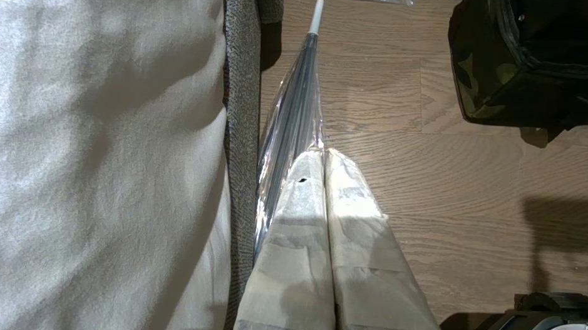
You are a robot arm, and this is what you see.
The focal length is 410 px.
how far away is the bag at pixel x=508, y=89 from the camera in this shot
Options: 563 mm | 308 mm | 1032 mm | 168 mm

563 mm

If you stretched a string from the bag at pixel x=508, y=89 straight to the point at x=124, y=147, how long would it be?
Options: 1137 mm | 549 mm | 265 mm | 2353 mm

549 mm

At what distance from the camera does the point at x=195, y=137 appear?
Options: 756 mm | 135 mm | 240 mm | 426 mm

240 mm

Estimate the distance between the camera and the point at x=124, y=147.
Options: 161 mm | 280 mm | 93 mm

161 mm

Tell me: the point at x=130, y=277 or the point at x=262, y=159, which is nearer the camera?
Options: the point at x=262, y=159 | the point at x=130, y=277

the point at x=130, y=277

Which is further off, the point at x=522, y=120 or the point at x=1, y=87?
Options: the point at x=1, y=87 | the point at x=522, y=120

the point at x=522, y=120

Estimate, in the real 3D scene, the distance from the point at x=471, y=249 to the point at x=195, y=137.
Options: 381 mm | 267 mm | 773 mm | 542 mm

542 mm

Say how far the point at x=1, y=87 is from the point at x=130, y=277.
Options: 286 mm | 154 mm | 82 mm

82 mm

